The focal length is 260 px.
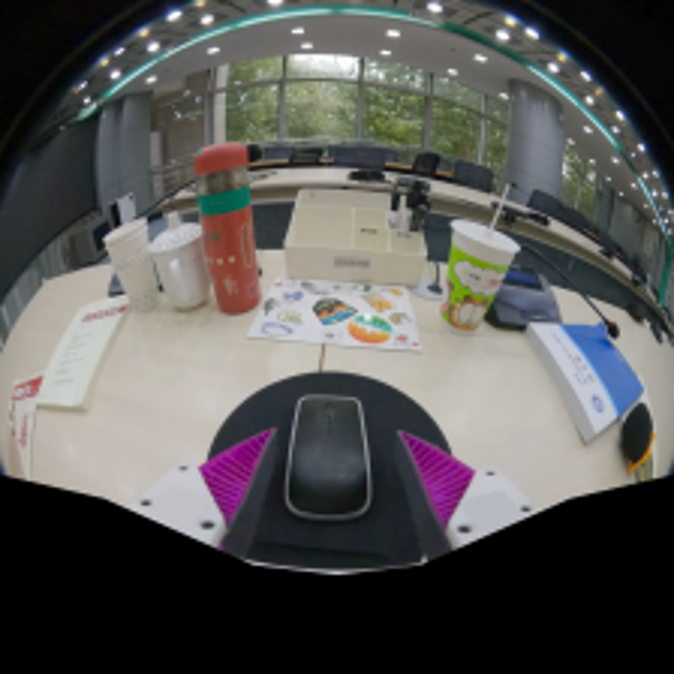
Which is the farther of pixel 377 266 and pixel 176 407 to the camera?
pixel 377 266

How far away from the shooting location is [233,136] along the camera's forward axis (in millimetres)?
3506

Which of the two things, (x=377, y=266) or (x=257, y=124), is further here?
(x=257, y=124)

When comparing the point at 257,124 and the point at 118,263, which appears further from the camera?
the point at 257,124

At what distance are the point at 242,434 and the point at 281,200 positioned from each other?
55.25 inches

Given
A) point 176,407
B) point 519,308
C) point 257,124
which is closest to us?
point 176,407

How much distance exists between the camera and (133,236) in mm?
268

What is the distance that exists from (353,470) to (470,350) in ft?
0.732

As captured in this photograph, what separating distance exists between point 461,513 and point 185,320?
380 millimetres

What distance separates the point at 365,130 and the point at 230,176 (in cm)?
489.1

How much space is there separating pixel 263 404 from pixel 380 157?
239.1cm

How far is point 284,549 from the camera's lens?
13.6 centimetres

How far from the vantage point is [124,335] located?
0.984 feet

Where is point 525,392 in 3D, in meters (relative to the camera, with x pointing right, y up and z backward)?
(0.228, -0.069, -0.254)

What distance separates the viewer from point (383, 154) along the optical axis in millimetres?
1888

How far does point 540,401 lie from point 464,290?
0.172 m

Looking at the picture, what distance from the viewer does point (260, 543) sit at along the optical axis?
13.7 centimetres

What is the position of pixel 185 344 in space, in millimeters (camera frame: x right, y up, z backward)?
(-194, -11, -295)

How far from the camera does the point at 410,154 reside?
3877mm

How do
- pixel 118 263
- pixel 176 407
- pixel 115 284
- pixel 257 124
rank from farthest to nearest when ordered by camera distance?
pixel 257 124 > pixel 115 284 > pixel 118 263 > pixel 176 407

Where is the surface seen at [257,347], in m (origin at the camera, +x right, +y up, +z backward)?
(-0.094, -0.013, -0.298)

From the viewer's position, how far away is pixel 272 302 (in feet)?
1.197

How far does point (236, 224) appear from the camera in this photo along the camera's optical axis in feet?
0.890
